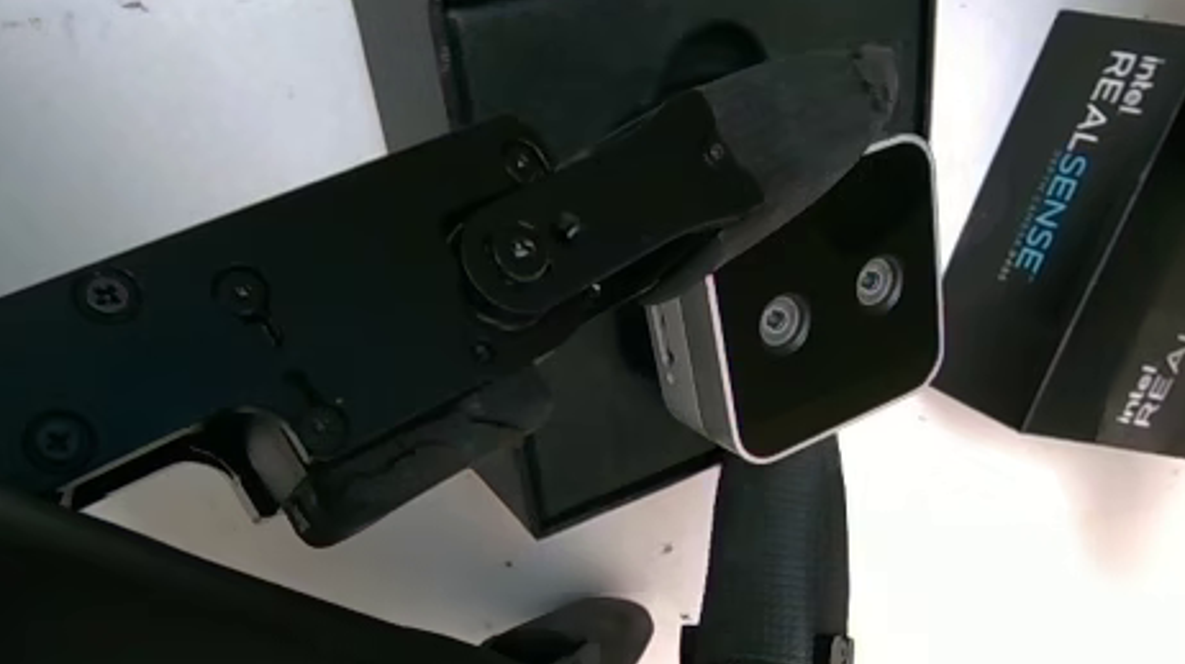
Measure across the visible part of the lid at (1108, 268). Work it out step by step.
Actual size: about 9.8 cm
Opposite edges: (1080, 443), (1149, 20)
Size in pixels = sqrt((1149 - 1080)^2 + (443 - 20)^2) = 429 px
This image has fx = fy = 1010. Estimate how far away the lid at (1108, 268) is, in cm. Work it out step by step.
Distance = focal length * actual size / size in pixels = 1010 * 9.8 / 429 = 23.1 cm
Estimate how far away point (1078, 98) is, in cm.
23.0
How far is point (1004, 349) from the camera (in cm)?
24.2
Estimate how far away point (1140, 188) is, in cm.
22.0
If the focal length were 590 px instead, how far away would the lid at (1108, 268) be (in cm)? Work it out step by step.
Distance = focal length * actual size / size in pixels = 590 * 9.8 / 429 = 13.5 cm
